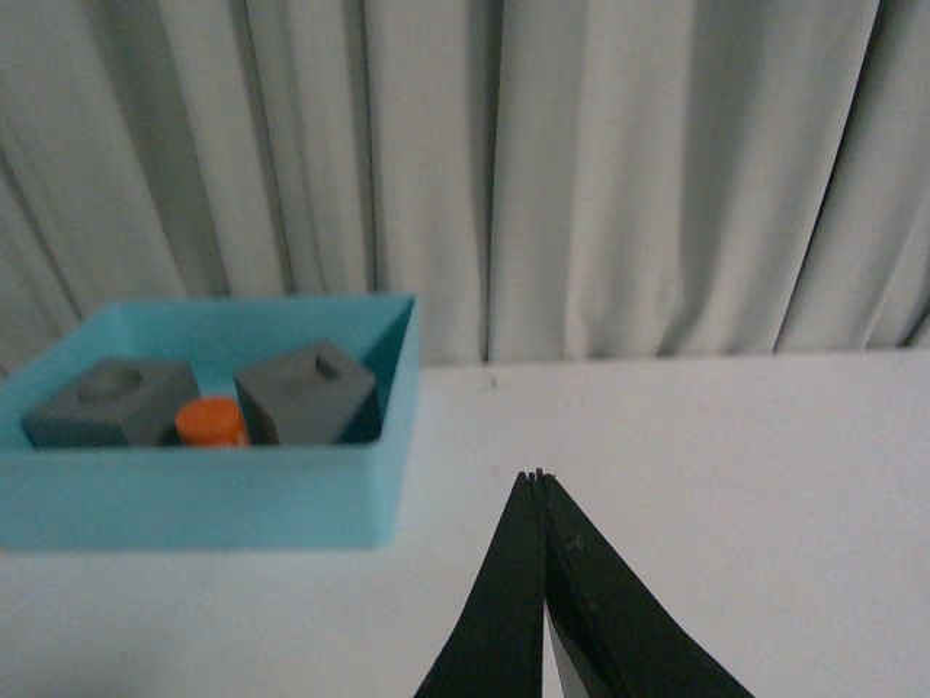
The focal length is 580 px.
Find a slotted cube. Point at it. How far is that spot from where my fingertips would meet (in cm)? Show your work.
Where the fingertips would meet: pixel (511, 486), depth ≈ 10.0 cm
Slotted cube: pixel (311, 393), depth ≈ 46.5 cm
Ahead = object depth - fingertip depth = 46.5 - 10.0 = 36.5 cm
Right of the fingertips ≈ -13.2 cm
Down from the fingertips ≈ 0.8 cm
Total distance = sqrt(ahead^2 + right^2 + down^2) = sqrt(36.5^2 + (-13.2)^2 + 0.8^2) = 38.8 cm
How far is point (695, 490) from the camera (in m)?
0.483
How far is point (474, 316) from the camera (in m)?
0.624
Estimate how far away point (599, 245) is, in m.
0.587
